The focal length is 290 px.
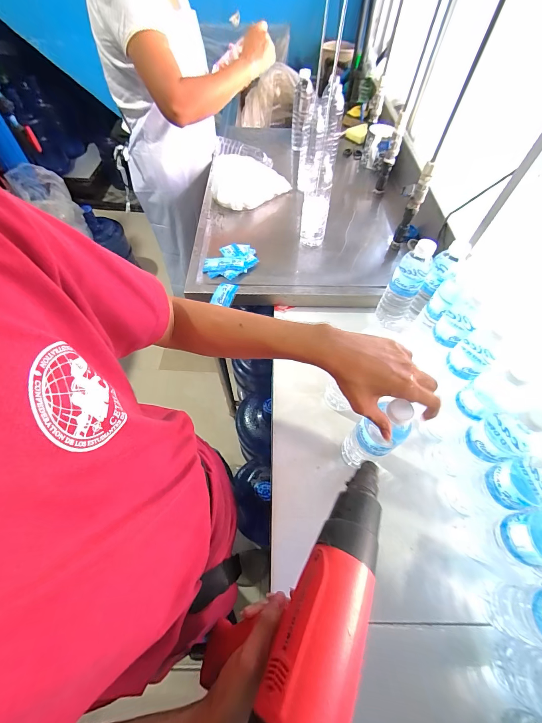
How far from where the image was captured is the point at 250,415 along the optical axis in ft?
3.405

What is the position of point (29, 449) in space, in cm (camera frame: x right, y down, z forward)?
(-14.0, 5.1, 16.9)

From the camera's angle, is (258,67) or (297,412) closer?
(297,412)

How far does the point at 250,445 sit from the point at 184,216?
2.788 feet

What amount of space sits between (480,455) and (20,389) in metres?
0.527

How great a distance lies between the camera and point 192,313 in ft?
1.234

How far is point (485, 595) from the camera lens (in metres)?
0.425

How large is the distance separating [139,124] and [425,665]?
4.422ft

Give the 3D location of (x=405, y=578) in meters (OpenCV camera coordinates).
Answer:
(0.200, 0.321, 0.434)

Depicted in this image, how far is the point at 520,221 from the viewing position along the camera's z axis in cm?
54.2

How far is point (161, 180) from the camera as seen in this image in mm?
972

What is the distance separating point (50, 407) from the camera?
0.185 m

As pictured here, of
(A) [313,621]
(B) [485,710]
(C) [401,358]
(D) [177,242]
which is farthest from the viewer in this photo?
(D) [177,242]

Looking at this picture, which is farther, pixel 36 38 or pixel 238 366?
pixel 36 38

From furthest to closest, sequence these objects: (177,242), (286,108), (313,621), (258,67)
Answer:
(286,108), (177,242), (258,67), (313,621)

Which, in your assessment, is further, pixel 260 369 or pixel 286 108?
pixel 286 108

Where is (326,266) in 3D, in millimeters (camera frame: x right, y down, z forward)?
(140, -240, 742)

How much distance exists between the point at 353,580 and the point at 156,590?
18.2 cm

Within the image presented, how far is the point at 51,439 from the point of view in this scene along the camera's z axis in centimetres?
18.3

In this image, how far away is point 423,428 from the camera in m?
0.550

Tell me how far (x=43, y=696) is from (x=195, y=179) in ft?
3.841

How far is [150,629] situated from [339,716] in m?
0.166

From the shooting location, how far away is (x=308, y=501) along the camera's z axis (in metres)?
0.488
